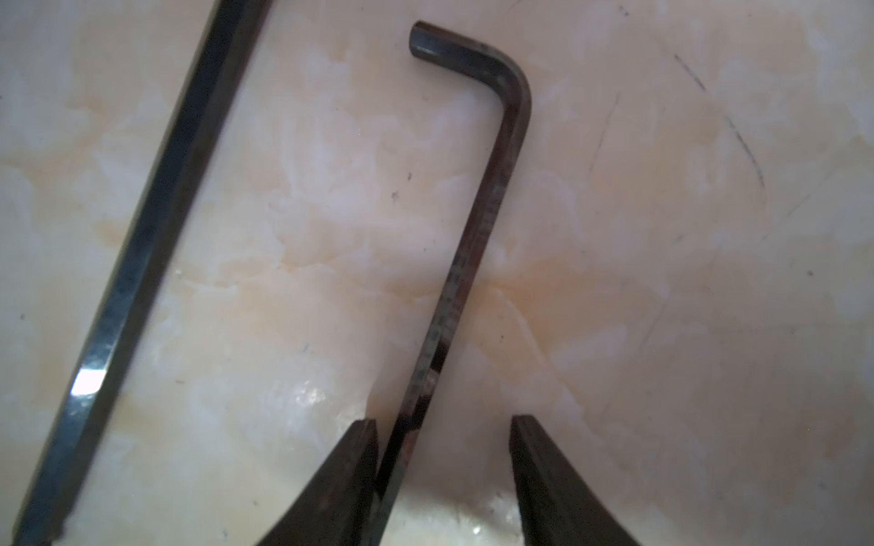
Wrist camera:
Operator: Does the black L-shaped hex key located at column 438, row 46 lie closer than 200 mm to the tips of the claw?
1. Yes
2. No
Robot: 1
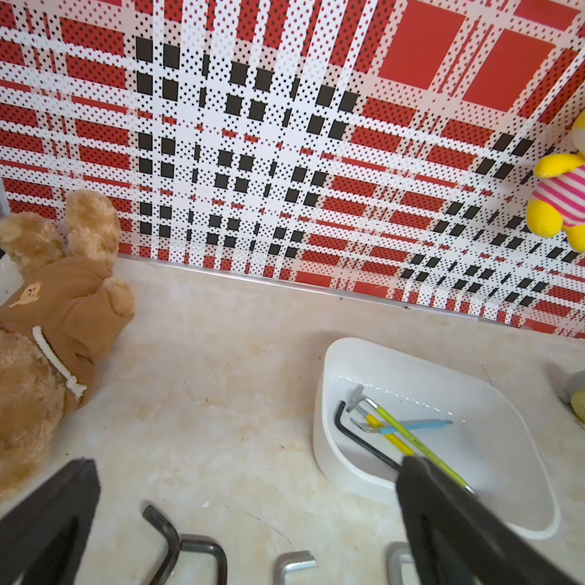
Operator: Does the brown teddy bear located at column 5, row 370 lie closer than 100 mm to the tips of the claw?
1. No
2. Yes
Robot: 1
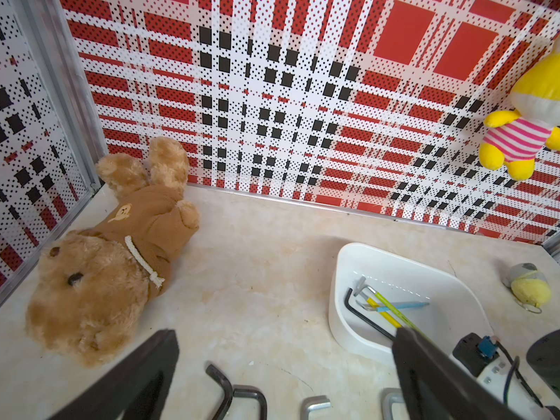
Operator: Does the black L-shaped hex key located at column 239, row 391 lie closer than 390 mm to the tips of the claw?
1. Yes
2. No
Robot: 1
